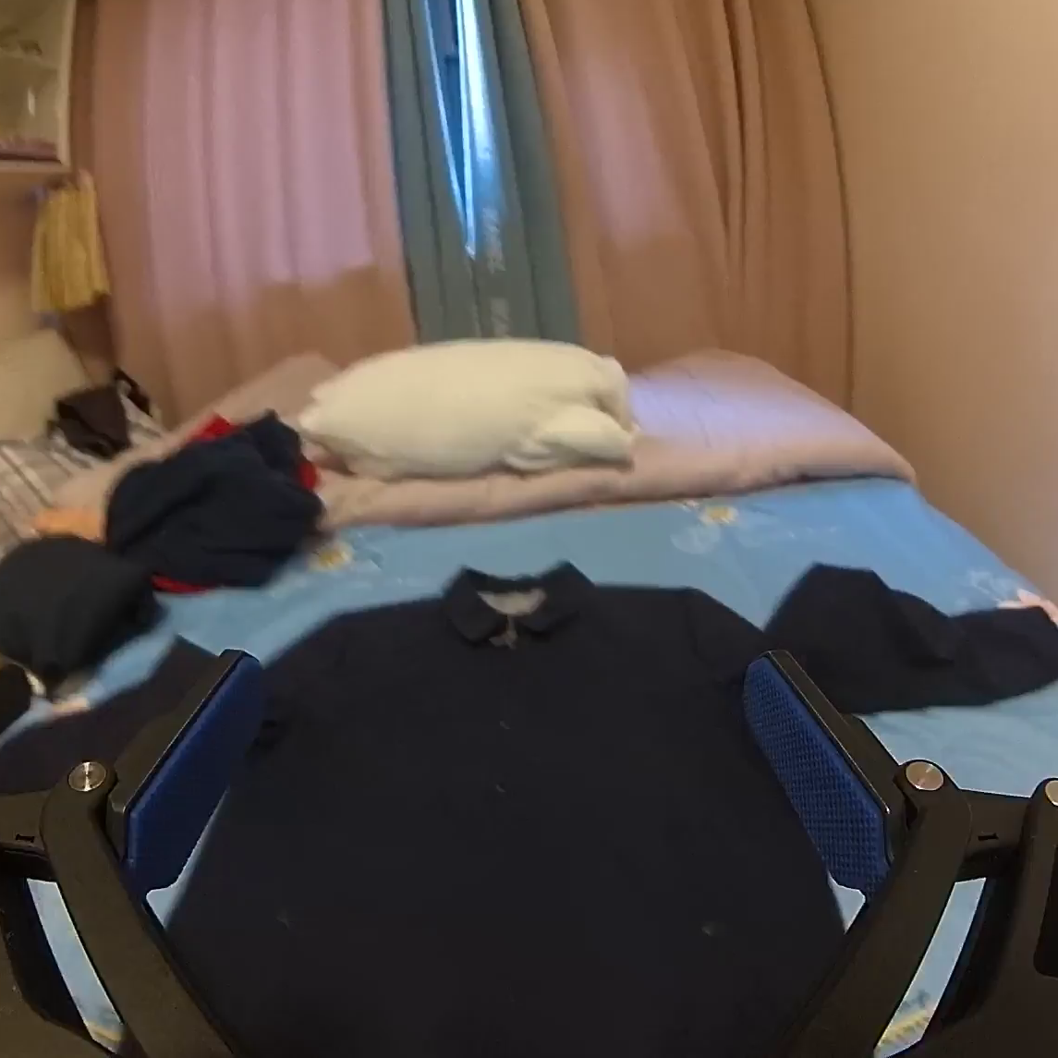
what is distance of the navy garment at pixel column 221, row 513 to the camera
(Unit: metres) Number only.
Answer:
0.742
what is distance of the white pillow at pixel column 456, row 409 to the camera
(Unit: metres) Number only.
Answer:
0.825
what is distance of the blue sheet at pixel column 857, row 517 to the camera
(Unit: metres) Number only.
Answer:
0.606
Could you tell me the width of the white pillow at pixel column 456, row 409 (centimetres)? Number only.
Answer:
21.1
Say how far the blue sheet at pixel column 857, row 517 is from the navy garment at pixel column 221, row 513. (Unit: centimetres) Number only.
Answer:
85.2
